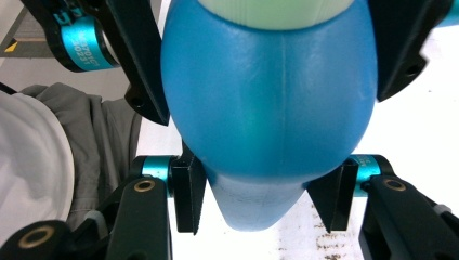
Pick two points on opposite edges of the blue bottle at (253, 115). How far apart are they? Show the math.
Physical span ≈ 4.2 cm
Opposite edges: (172, 115), (369, 115)
Span in the image = 369 − 172 = 197 px
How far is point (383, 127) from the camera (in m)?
0.310
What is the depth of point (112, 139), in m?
0.366
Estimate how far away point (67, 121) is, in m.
0.338
